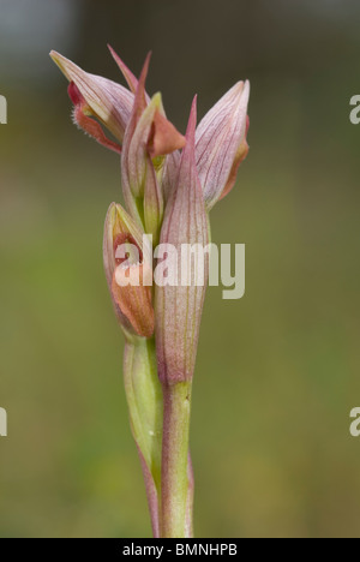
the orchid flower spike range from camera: 20.1 centimeters
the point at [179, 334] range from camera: 20.6 centimeters
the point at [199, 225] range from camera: 20.4 centimeters
